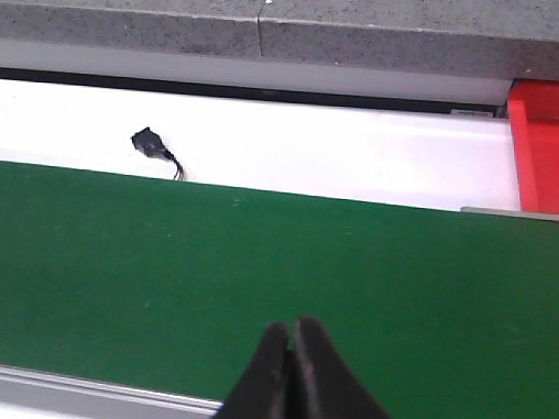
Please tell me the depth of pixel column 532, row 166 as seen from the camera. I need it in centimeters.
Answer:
The depth is 42.4 centimeters.
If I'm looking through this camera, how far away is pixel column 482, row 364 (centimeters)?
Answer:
Estimated at 29.2 centimeters.
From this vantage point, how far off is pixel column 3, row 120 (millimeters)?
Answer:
I'd say 540 millimeters.
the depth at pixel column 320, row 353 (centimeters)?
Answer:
Looks like 9.5 centimeters.
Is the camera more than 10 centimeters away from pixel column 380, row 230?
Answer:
yes
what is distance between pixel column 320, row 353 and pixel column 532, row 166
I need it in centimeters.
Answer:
About 38.5 centimeters.
